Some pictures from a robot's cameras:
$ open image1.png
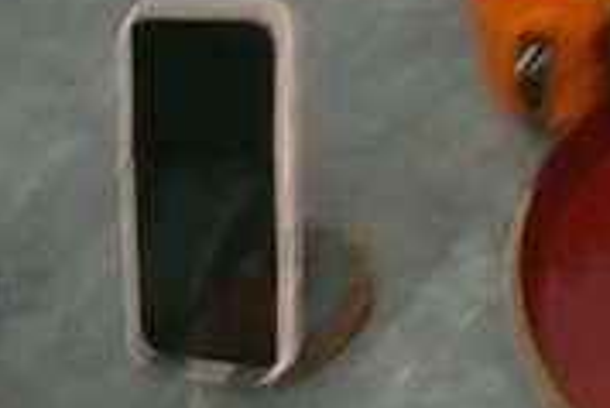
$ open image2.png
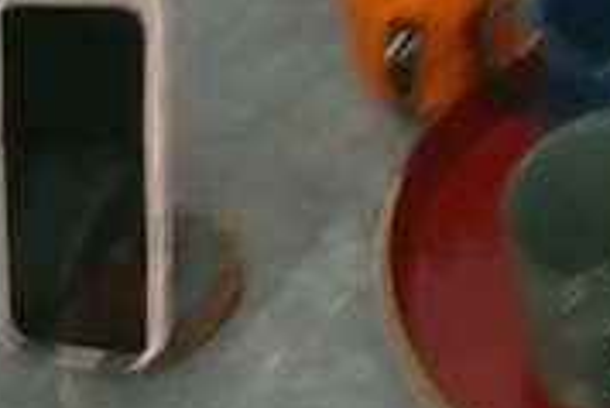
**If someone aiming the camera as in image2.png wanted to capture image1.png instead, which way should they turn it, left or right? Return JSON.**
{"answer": "left"}

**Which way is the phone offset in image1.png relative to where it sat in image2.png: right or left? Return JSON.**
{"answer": "right"}

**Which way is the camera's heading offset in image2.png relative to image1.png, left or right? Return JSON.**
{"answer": "right"}

